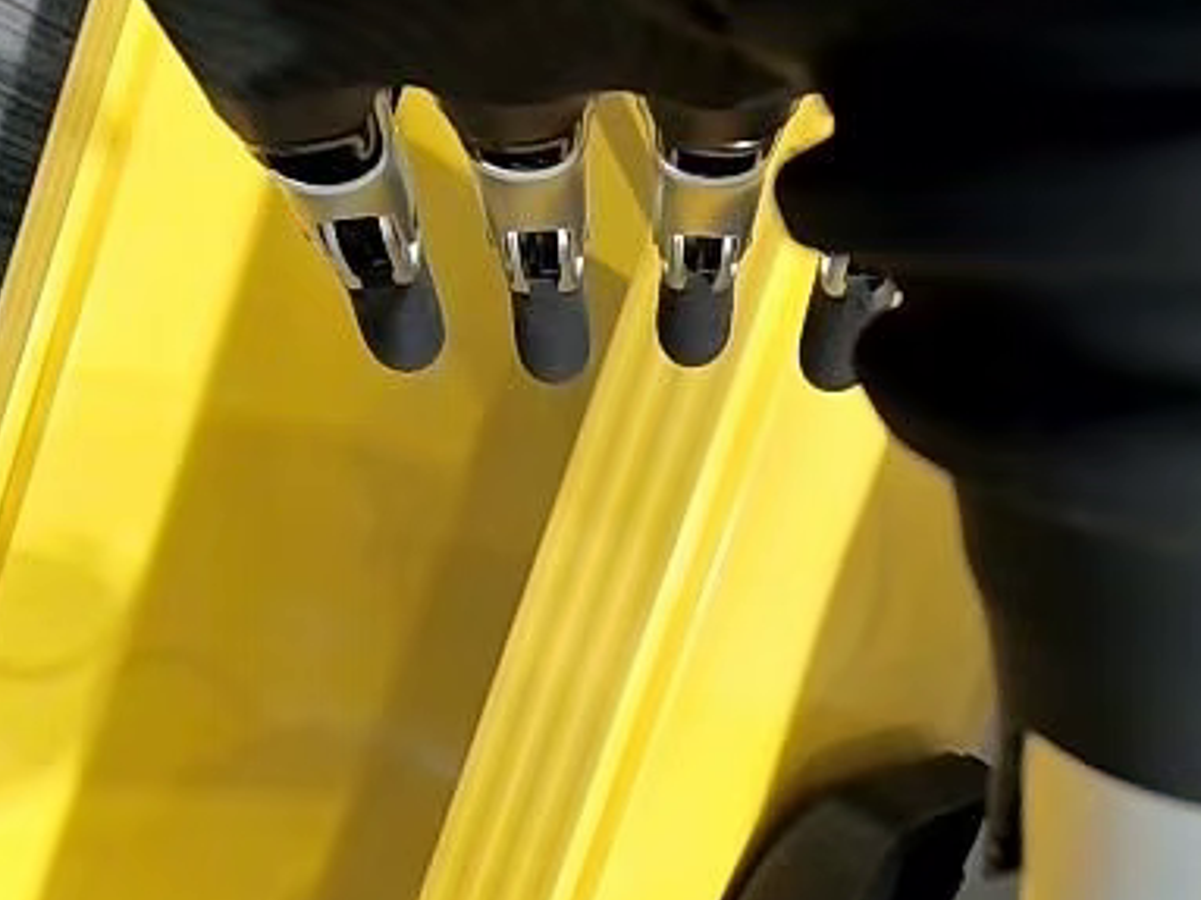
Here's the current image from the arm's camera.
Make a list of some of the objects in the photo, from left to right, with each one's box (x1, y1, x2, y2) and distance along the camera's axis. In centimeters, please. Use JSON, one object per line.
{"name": "black plastic part", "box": [348, 267, 445, 373], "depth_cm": 16.0}
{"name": "black plastic part", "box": [508, 279, 593, 386], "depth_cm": 17.7}
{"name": "black plastic part", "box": [800, 273, 884, 392], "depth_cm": 15.8}

